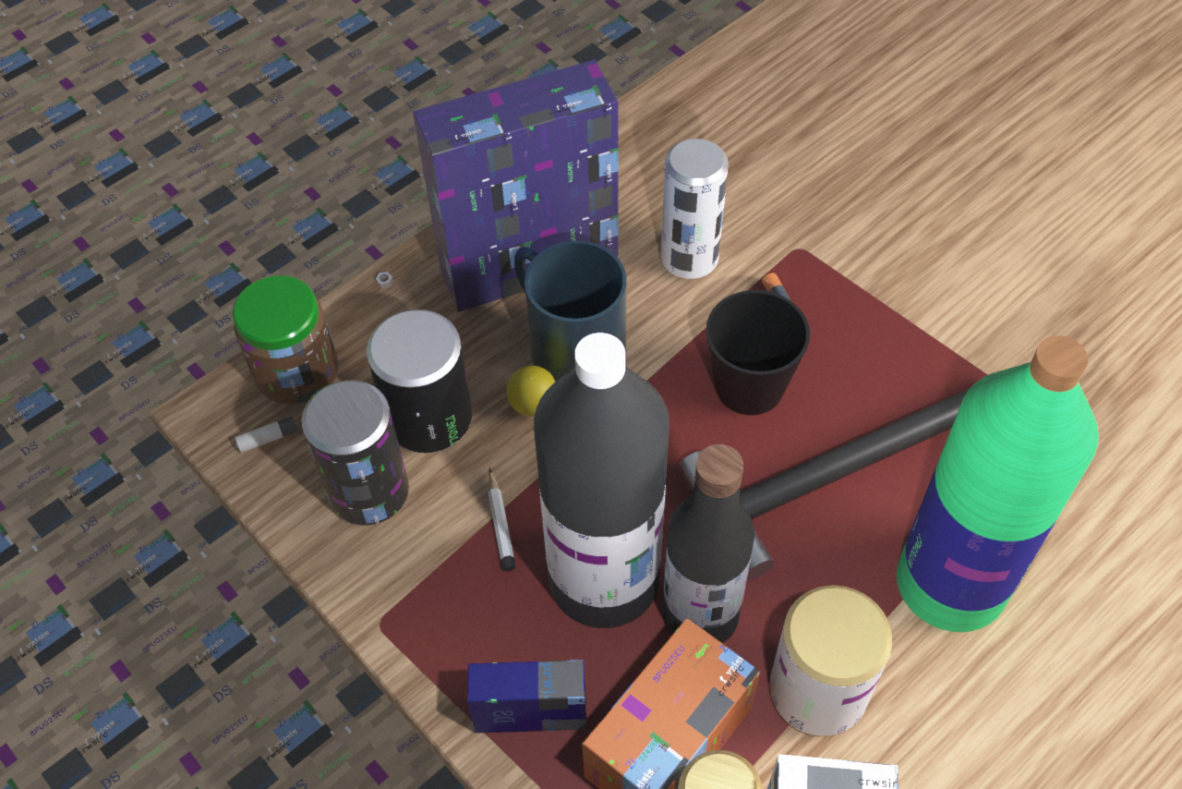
How far off is the can located at <421, 379> from the box located at <519, 176>? [centimeters] Format: JSON -> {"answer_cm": 18.9}
How far off is the spot at <716, 242> from the spot at <776, 282>? [centimeters] Format: JSON -> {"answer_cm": 6.6}
How far off is the spot at <705, 364> from the bottle located at <602, 485>? [centimeters] Format: JSON -> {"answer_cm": 34.7}
